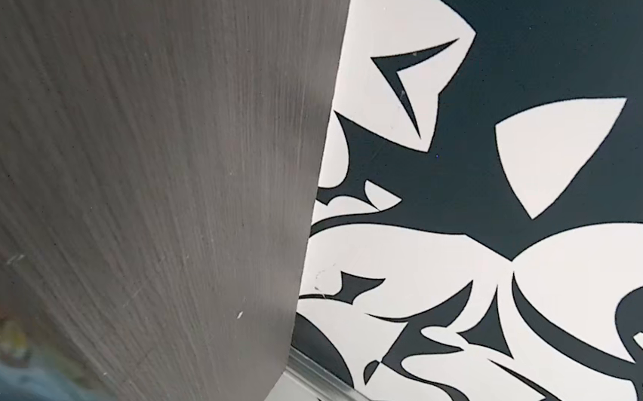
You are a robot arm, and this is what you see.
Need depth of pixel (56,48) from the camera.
0.144 meters
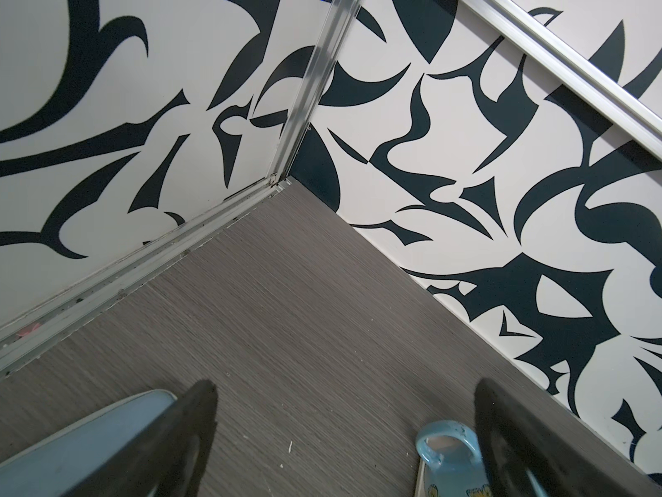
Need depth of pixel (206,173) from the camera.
0.441 meters
